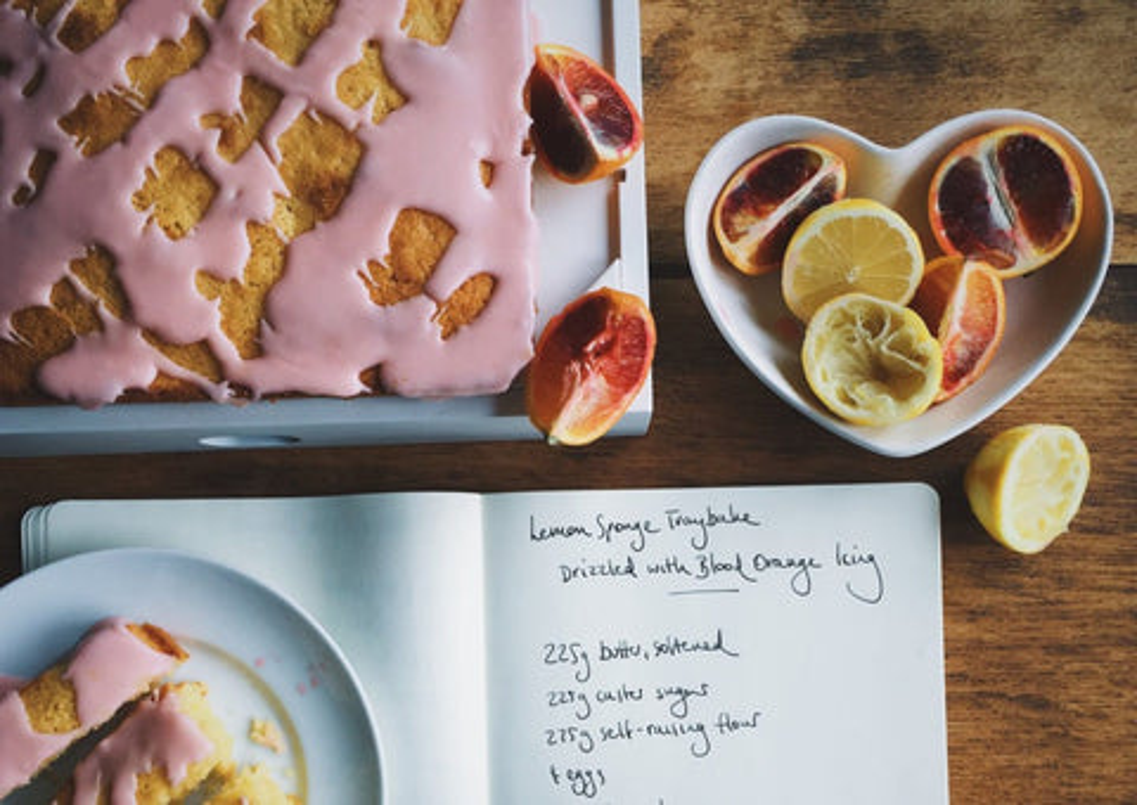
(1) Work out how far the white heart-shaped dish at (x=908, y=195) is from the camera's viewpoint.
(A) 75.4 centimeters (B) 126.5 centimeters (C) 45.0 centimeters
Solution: A
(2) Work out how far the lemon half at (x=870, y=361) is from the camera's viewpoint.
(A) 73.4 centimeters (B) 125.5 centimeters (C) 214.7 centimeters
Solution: A
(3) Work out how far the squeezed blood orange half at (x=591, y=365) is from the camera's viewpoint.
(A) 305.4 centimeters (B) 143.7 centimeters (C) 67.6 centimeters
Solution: C
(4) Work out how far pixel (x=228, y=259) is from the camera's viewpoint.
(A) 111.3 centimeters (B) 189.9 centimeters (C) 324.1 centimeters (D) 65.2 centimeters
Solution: D
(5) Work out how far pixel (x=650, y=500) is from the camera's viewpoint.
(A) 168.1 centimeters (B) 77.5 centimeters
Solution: B
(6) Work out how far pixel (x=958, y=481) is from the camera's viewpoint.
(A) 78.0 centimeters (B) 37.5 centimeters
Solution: A
